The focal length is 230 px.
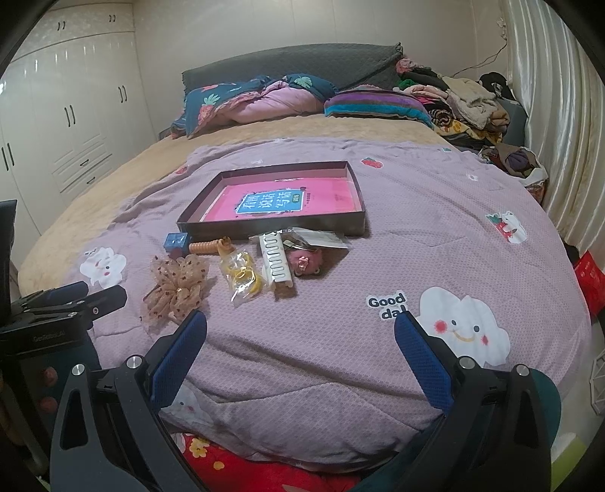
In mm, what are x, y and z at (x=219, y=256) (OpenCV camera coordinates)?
(-124, 11, 338)

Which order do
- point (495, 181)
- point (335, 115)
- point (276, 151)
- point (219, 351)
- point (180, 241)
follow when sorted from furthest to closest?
point (335, 115), point (276, 151), point (495, 181), point (180, 241), point (219, 351)

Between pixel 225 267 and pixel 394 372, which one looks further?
pixel 225 267

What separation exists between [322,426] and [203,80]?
2.65 meters

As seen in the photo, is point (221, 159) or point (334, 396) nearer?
point (334, 396)

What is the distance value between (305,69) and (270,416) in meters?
2.31

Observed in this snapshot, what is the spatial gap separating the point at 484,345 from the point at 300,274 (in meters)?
0.25

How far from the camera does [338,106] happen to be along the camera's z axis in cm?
112.5

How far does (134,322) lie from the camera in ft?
0.83

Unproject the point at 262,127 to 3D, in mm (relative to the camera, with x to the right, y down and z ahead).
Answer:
(-201, -639, 1101)

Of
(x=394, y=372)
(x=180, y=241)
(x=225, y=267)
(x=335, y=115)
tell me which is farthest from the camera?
(x=335, y=115)

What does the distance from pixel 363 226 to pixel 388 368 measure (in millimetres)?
205

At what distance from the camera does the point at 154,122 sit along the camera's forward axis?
222.1 cm

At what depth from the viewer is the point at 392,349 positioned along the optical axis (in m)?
0.21

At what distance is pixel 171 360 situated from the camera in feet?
0.23

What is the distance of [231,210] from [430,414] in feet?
1.47

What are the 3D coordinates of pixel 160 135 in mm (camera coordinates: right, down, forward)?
(-1696, -1367, 2183)

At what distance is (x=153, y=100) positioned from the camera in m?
2.01

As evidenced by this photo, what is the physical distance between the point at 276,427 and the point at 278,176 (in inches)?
19.04

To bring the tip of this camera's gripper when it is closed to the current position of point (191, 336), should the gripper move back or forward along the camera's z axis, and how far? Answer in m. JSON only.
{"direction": "back", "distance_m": 0.036}

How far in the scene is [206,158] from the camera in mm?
679

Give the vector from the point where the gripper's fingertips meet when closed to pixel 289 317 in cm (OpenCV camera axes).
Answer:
(-1.3, 3.9, 11.9)

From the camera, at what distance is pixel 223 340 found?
0.741 ft

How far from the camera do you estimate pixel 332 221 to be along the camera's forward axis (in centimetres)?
32.9

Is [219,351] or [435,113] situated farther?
[435,113]

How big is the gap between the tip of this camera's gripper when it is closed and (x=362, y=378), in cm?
12.1

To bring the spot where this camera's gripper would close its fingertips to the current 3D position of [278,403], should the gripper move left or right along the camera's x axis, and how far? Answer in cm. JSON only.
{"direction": "left", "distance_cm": 2.4}
